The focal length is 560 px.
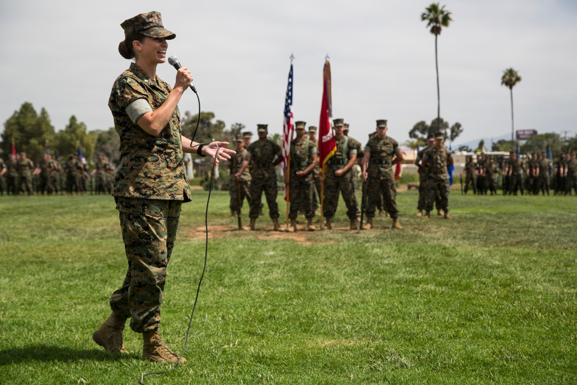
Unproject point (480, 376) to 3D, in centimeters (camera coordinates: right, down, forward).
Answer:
(130, 124, 378)

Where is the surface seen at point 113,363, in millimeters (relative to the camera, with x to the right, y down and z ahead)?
(-1272, 1245, 4059)

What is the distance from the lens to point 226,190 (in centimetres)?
3675

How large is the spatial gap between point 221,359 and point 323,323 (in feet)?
3.98

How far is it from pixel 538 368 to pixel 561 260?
477cm

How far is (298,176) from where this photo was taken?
43.7 ft

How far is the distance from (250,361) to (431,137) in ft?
44.4

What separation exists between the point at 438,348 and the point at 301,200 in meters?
9.41

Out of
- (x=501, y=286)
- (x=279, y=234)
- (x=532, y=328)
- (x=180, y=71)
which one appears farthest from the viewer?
(x=279, y=234)

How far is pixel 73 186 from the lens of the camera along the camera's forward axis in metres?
35.1

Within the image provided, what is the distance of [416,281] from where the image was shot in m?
6.68

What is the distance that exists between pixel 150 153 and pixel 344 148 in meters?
9.56

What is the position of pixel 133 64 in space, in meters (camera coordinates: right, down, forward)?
(-1.10, -0.91, 3.98)

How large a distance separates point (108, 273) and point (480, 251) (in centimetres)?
572

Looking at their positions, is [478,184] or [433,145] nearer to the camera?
[433,145]

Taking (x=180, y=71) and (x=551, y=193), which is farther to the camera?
(x=551, y=193)

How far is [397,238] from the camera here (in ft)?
35.9

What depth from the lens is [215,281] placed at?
22.9 ft

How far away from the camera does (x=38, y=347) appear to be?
449 cm

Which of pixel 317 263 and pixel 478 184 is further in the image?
pixel 478 184

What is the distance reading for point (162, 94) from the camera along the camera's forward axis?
4.00 m

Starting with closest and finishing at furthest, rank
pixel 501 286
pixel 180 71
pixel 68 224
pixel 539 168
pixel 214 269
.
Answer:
pixel 180 71 → pixel 501 286 → pixel 214 269 → pixel 68 224 → pixel 539 168

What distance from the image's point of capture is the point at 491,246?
9.74m
